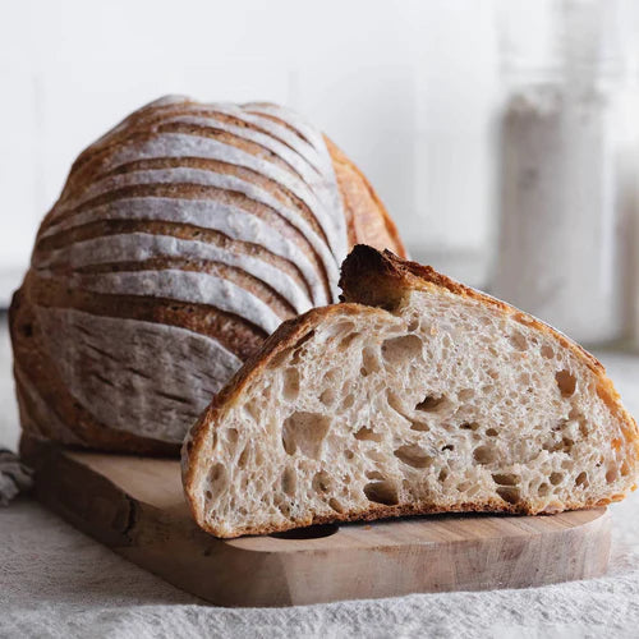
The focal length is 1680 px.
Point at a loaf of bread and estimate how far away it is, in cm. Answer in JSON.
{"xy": [179, 266], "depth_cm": 63.2}
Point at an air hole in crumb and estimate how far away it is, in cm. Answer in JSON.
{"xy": [304, 433], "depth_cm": 55.0}
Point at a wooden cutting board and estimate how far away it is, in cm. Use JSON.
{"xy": [308, 552], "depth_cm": 51.8}
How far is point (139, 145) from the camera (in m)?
0.652
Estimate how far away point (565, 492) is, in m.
0.561
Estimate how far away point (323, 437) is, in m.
0.547
